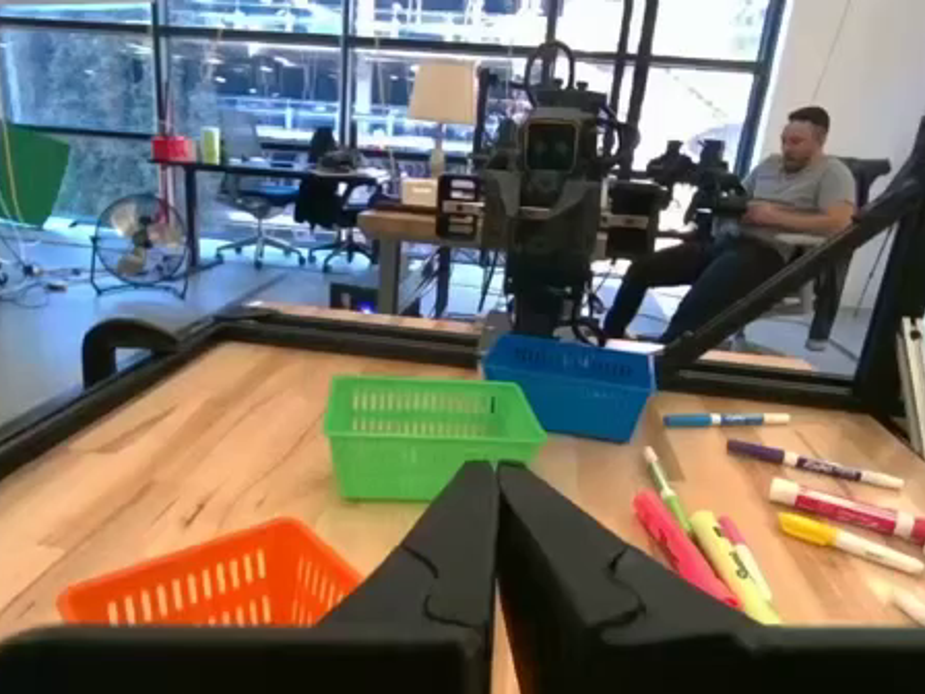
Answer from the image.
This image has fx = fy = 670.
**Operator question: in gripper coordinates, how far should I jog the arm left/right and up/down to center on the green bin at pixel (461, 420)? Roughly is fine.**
right by 1 centimetre, down by 17 centimetres

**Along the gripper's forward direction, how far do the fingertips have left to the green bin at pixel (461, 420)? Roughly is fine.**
41 centimetres

